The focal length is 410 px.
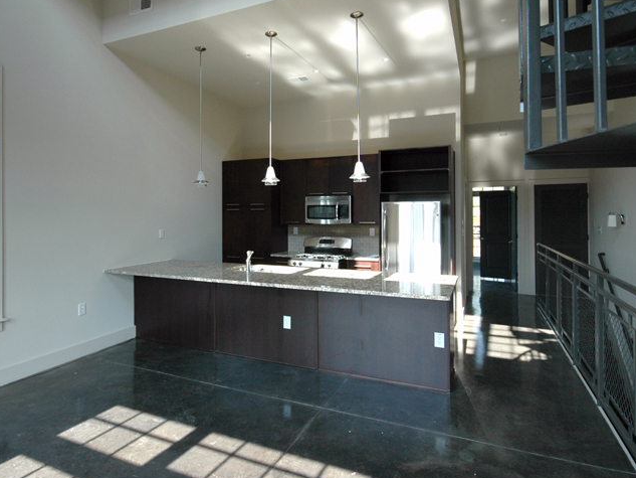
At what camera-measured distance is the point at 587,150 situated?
1.21 meters

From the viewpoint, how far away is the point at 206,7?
3.52m

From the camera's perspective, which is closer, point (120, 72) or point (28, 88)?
point (28, 88)

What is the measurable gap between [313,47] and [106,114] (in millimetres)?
2362

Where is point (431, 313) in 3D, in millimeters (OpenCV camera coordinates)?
(888, 578, 3314)

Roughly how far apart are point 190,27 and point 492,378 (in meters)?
4.18

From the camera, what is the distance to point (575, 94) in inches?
55.6

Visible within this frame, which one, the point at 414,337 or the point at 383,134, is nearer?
the point at 414,337

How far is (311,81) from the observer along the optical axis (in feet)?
18.3

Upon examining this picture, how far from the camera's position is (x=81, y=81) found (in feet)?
12.8

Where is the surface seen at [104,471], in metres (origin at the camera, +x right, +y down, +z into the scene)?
(-1.18, 1.28, 2.28)

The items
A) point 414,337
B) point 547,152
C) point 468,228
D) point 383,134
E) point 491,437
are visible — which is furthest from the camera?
point 468,228

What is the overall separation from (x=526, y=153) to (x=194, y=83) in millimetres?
5135

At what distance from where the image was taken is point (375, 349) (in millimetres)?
3535

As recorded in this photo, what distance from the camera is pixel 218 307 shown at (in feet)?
13.6

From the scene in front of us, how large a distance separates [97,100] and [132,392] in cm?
292

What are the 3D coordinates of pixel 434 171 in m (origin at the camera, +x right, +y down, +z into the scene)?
(1.53, -0.90, 5.45)

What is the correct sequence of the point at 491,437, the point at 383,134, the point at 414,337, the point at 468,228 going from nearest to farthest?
the point at 491,437 < the point at 414,337 < the point at 383,134 < the point at 468,228

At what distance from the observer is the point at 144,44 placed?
4.13 m

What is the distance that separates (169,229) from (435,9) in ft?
12.6

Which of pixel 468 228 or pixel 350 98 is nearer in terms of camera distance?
pixel 350 98

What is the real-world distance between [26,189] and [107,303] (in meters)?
1.44

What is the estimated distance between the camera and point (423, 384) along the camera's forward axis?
3.40 meters
